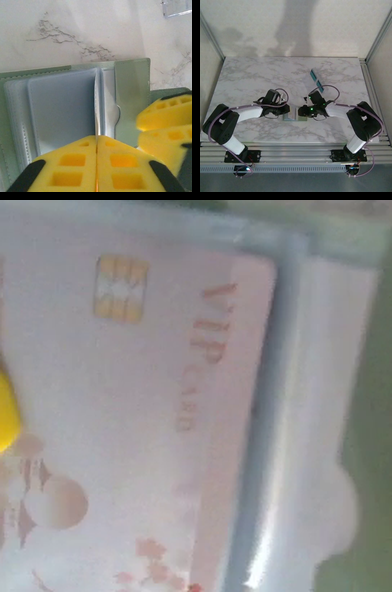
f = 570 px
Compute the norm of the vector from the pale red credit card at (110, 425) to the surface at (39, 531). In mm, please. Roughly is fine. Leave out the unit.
28
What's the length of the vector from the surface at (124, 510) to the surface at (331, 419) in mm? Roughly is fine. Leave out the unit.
48
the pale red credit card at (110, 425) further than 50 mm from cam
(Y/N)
Y
